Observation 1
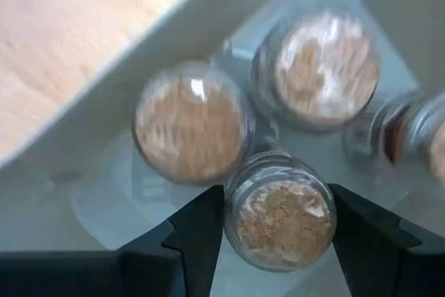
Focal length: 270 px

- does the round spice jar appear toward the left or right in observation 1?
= right
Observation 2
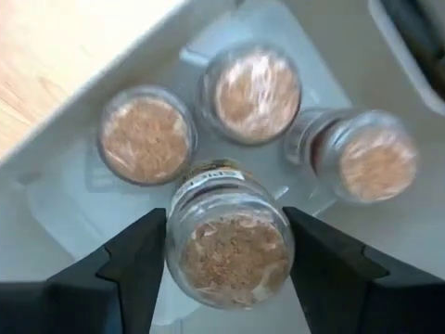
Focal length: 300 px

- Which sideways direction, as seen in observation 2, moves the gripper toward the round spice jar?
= left
